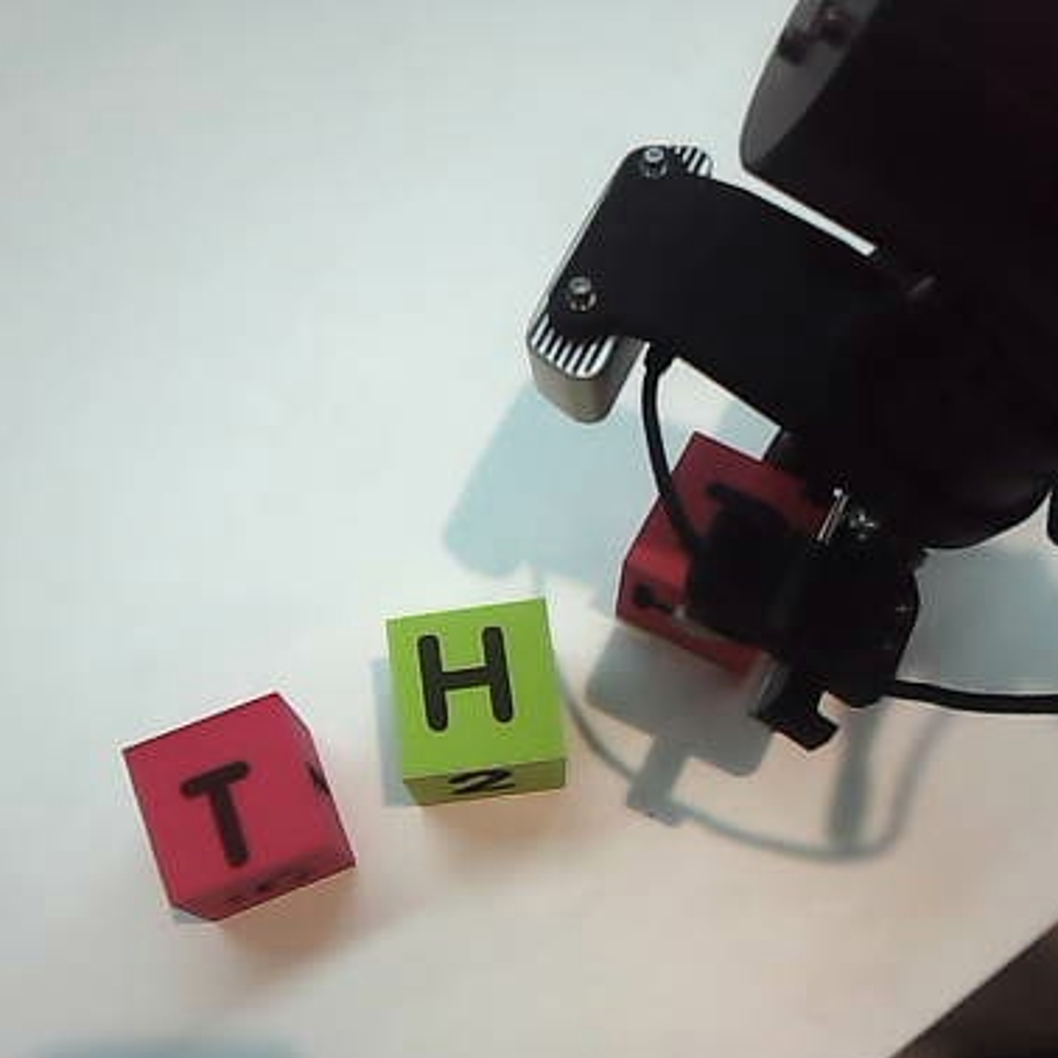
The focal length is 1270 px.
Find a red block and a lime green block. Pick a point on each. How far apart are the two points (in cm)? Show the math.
Red block: pixel (233, 796), depth ≈ 38.0 cm
Lime green block: pixel (477, 692), depth ≈ 38.7 cm
Offset in the image plane ≈ 7.9 cm
Depth offset = 38.7 − 38.0 = 0.7 cm
Straight-line distance = √(offset in the image plane² + depth offset²) = √(7.9² + 0.7²) = 7.9 cm
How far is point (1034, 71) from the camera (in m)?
0.20
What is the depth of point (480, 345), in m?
0.47
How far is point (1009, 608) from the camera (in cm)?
44.0
